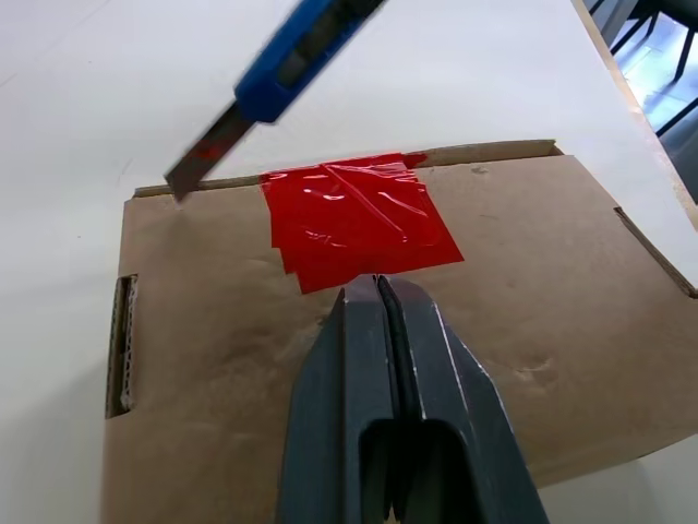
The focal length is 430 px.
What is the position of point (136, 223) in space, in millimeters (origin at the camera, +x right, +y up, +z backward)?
(-60, 11, -121)

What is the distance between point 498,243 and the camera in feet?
0.399

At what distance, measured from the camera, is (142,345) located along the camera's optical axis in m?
0.096

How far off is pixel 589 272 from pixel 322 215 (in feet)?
0.251

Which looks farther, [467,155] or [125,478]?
[467,155]

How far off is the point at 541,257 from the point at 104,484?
4.55 inches

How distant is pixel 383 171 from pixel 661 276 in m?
0.086

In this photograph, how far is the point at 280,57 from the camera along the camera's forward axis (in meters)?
0.094

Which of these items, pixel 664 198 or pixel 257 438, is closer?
pixel 257 438

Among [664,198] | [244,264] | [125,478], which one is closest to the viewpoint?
[125,478]

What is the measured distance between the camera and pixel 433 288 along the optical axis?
11.0 cm

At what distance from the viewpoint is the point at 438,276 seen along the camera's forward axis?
0.369 feet

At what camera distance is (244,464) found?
0.080 metres

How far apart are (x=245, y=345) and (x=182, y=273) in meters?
0.028

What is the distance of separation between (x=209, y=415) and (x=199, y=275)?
37mm

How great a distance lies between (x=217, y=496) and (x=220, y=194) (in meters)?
0.083

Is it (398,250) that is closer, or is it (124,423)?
(124,423)

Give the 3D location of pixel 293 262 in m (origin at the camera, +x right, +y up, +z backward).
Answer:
(-0.014, 0.000, -0.112)

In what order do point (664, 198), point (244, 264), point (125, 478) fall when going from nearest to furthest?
point (125, 478), point (244, 264), point (664, 198)

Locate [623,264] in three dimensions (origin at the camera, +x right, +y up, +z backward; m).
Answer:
(0.078, -0.001, -0.121)

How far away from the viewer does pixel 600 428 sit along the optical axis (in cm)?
9.0

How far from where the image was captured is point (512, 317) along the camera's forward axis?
0.348ft

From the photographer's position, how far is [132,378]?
0.298 feet
